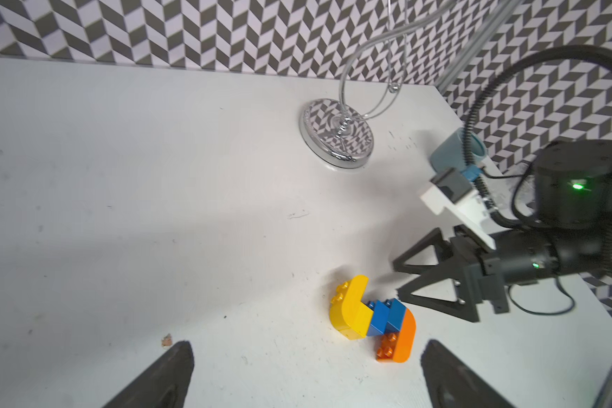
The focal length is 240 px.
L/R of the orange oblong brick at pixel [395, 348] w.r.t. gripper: Right.
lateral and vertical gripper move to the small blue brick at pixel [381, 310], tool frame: Right: 105 mm / down: 137 mm.
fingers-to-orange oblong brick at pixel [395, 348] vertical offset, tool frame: Down: 166 mm.
